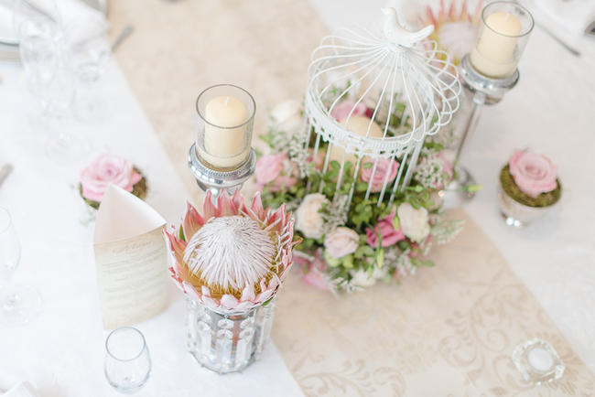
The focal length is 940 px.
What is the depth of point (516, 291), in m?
1.231
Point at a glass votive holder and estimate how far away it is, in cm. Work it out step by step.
Pixel: (224, 126)
Endpoints: (221, 170), (227, 84)
Size in the image = sqrt((227 - 221)^2 + (170 - 84)^2) = 86 px
Real size ≈ 9.3 cm
Depth = focal length * real size / size in the image = 940 * 9.3 / 86 = 101.7 cm
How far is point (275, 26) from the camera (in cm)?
153.7
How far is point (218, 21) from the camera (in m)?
1.533
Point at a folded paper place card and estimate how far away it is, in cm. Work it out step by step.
Pixel: (129, 259)
Endpoints: (125, 191), (133, 323)
Size in the image = sqrt((133 - 125)^2 + (323 - 191)^2) = 132 px
Real size ≈ 14.6 cm
Depth = focal length * real size / size in the image = 940 * 14.6 / 132 = 104.0 cm
